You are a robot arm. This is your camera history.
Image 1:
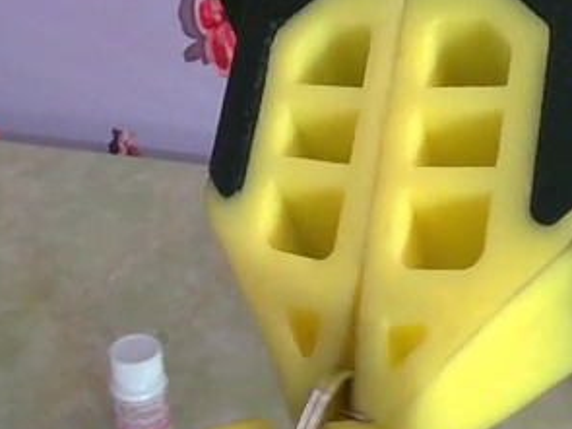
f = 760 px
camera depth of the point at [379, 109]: 10.3 centimetres
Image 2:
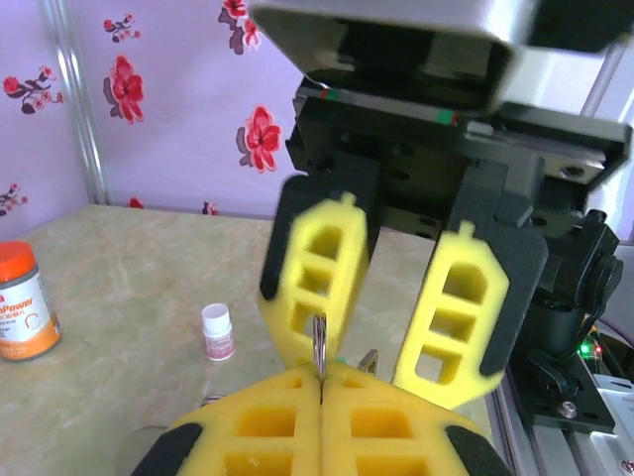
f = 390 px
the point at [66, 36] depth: 69.9 centimetres
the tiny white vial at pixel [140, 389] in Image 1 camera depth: 37.8 centimetres
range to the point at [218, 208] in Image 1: 10.8 centimetres
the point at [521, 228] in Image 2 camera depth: 10.2 centimetres
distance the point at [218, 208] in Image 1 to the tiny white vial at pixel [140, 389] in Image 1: 29.0 centimetres
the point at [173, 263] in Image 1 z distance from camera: 56.0 centimetres
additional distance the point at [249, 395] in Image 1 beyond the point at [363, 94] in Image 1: 32.6 centimetres
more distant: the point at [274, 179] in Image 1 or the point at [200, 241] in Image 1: The point at [200, 241] in Image 1
